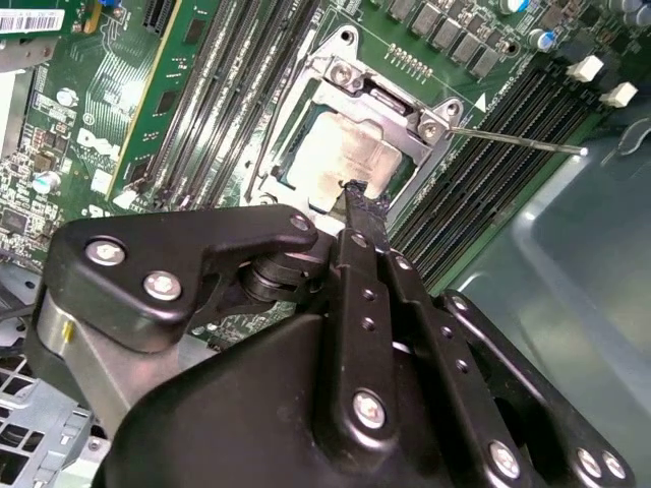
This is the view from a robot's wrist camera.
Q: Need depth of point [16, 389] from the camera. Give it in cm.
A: 23.3 cm
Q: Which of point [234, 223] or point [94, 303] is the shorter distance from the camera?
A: point [94, 303]
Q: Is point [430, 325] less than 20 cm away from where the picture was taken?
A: yes
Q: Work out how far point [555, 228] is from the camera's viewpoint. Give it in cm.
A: 18.5 cm
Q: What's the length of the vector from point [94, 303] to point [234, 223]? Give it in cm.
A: 3.9 cm
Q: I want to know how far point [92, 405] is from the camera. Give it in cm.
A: 6.9 cm
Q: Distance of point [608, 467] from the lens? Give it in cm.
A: 8.0 cm
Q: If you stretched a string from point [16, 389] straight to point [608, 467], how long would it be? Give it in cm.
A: 28.5 cm
